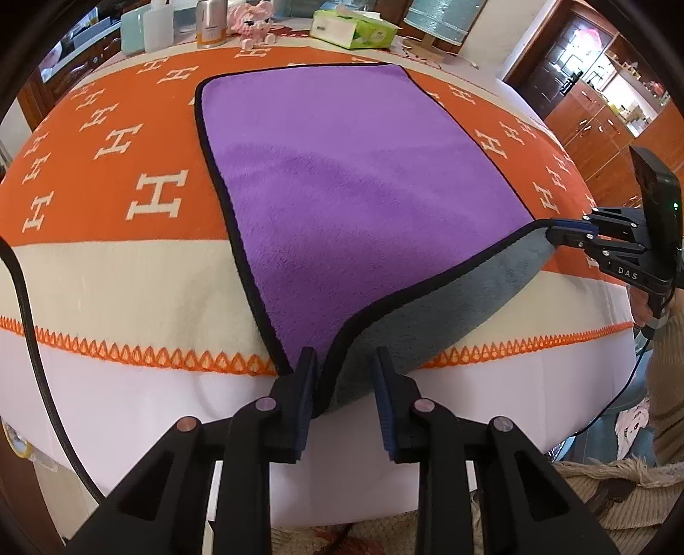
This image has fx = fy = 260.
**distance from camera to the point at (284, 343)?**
13.2 centimetres

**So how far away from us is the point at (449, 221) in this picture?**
19.0 centimetres

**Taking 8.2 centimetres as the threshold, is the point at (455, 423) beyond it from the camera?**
no

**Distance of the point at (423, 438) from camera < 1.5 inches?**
no

